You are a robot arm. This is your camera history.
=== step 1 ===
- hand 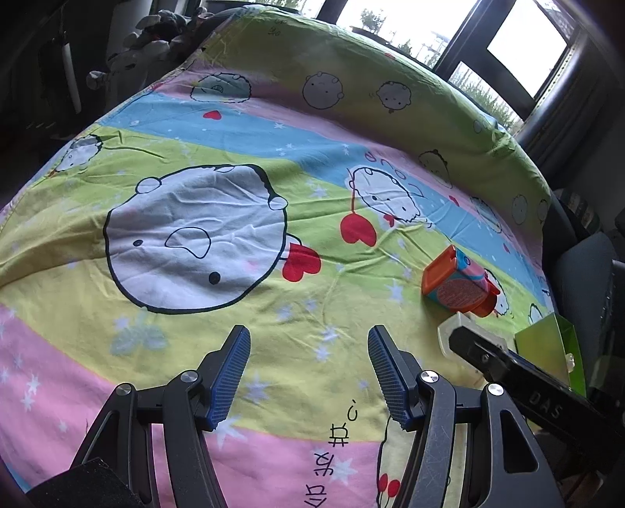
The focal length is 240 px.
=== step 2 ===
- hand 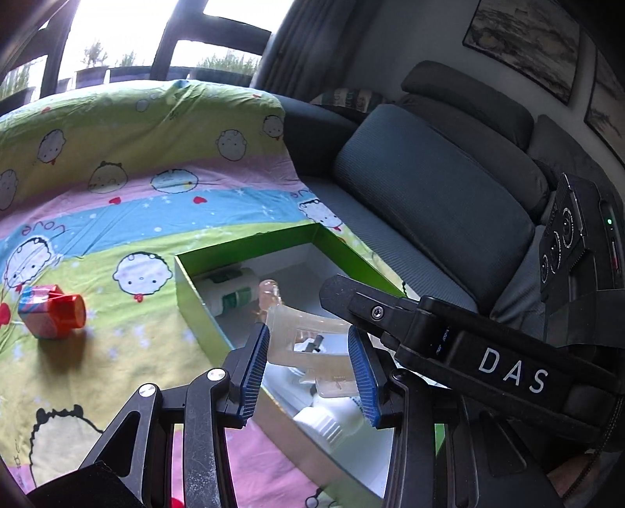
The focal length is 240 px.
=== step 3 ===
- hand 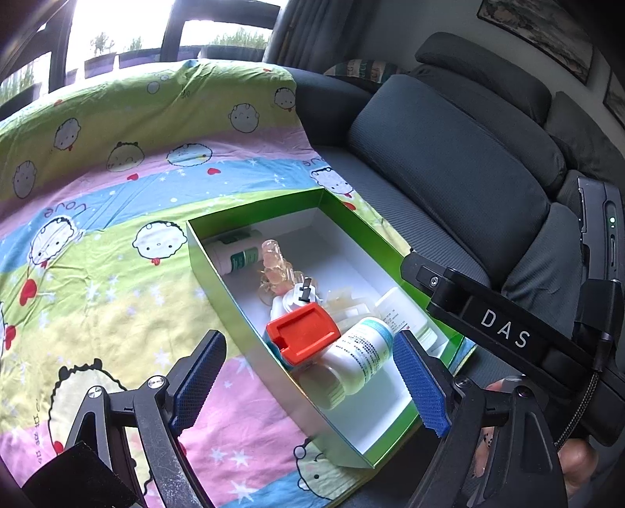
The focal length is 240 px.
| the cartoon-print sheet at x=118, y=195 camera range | 0.304 m |
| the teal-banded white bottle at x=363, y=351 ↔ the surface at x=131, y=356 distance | 0.229 m |
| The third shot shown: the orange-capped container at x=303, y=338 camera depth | 0.164 m |
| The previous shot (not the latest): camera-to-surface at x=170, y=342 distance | 0.202 m |
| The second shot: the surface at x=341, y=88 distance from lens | 0.839 m |
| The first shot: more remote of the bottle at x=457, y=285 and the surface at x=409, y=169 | the surface at x=409, y=169 |
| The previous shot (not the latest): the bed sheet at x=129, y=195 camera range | 0.331 m |
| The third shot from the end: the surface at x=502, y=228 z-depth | 0.423 m |
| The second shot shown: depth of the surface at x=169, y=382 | 0.174 m |
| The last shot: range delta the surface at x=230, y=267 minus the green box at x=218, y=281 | 0.067 m |
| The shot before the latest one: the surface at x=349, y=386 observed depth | 0.136 m |
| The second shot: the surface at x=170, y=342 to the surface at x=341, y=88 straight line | 1.105 m |
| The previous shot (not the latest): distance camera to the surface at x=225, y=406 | 0.063 m |
